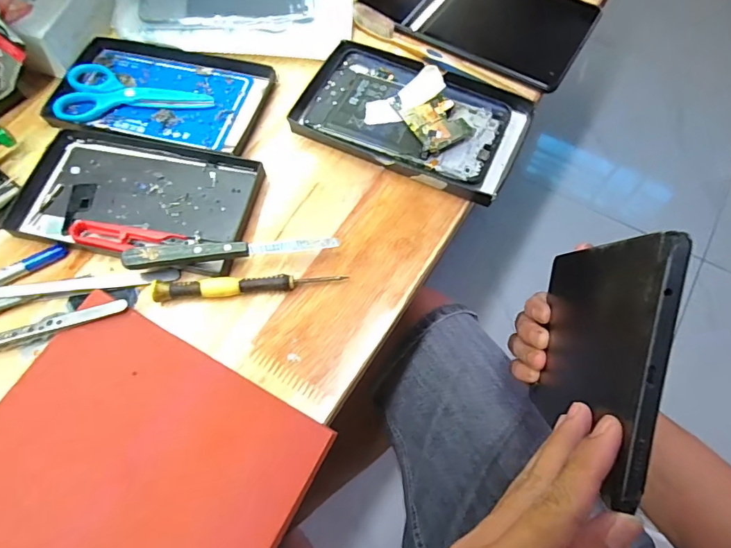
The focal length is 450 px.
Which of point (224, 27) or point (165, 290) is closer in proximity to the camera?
point (165, 290)

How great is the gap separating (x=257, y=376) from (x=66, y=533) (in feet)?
0.436

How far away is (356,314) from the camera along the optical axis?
12.55 inches

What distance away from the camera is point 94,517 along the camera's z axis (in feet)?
0.849

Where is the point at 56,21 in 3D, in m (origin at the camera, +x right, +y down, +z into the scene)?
(-0.254, -0.208, 0.370)

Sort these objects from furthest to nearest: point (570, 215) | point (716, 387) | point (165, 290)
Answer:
point (570, 215)
point (716, 387)
point (165, 290)

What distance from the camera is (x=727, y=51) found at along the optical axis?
1.195 m

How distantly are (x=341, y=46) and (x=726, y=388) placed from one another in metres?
1.095

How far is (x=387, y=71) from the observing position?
39.2 cm

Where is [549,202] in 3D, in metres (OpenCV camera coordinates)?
(0.485, -0.187, 1.200)

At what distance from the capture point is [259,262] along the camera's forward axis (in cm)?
33.4

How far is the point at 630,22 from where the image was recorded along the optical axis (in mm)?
1337

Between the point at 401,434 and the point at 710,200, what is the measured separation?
1.116m

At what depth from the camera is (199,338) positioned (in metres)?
0.307

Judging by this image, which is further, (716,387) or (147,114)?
(716,387)

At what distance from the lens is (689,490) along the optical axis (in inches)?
11.40

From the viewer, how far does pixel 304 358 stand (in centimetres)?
30.6

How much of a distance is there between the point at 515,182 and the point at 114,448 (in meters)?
1.107

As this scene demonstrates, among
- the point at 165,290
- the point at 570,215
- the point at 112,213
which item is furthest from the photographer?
the point at 570,215

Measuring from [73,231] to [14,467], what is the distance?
0.520ft

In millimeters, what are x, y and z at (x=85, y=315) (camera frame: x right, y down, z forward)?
(-189, 28, 304)

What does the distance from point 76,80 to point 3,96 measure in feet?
0.185
